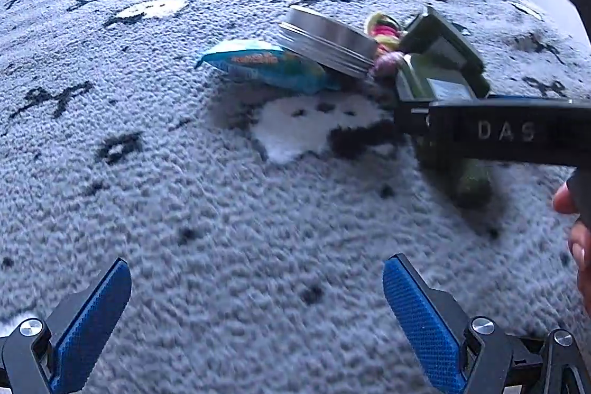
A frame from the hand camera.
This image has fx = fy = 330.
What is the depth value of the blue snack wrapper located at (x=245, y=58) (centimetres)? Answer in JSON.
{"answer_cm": 19.7}
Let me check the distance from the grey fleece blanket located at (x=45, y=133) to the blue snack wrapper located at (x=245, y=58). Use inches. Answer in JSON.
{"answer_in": 5.9}
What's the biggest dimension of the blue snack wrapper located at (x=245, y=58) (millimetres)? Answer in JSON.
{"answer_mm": 82}
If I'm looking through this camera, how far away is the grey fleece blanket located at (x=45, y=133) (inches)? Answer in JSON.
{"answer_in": 7.7}
